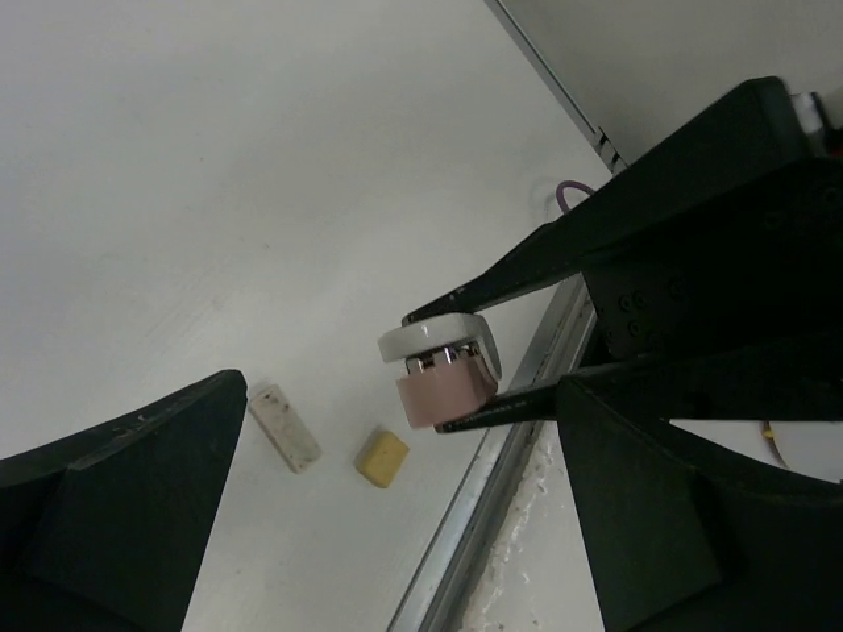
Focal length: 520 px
Toward the pink-white correction tape, the beige eraser at (378, 464) must move in the image in this vertical direction: up.
the pale eraser at (279, 420) is the destination; in depth from the camera, the pink-white correction tape goes farther
The horizontal direction the pink-white correction tape must move in the image to reach the pale eraser at (279, 420) is left.
